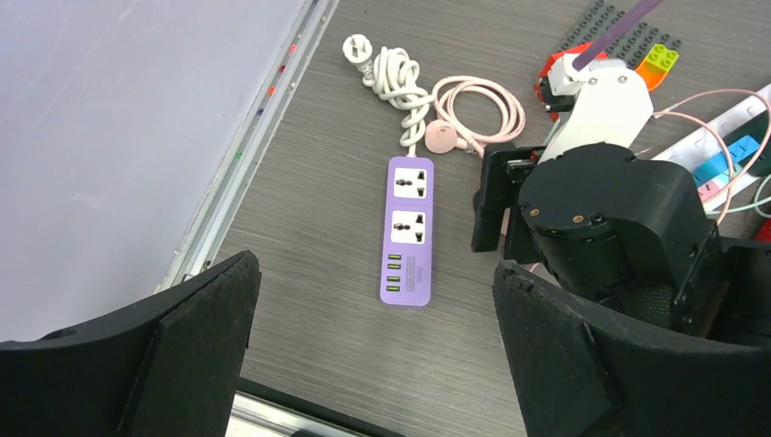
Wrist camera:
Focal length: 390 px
(1) Which way would a fan aimed from the blue USB block near 745,146 at the purple power strip near 408,234 push the air, left or right as seen by the camera?
Options: left | right
Solution: left
(2) To put the purple power strip near 408,234 on the opposite side of the blue USB block near 745,146 in the camera's view, should it be moved left or right?
Options: left | right
Solution: right
(3) Turn the image a quarter turn anticlockwise: which of the blue USB block near 745,146 or the purple power strip near 408,234 is then nearer the right-hand edge?
Options: the purple power strip | the blue USB block
Solution: the purple power strip
